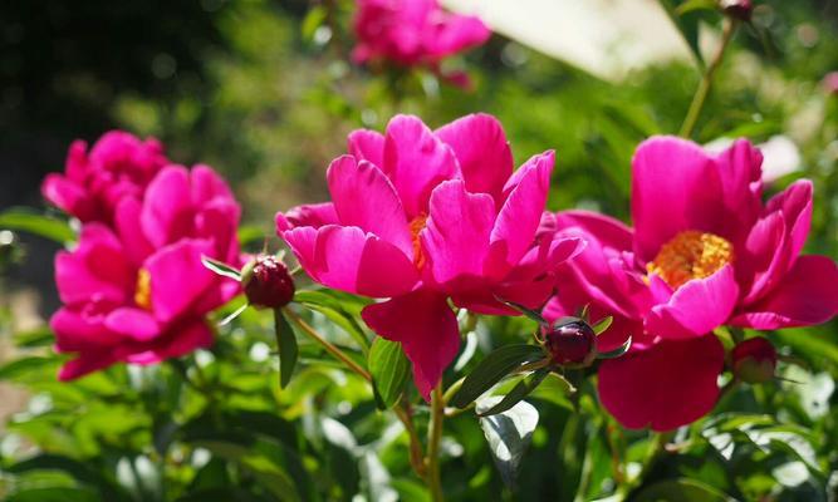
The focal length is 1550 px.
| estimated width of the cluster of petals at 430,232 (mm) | 115 |
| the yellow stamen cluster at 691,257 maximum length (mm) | 41 |
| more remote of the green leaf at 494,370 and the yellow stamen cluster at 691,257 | yellow stamen cluster |
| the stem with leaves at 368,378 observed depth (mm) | 666 |
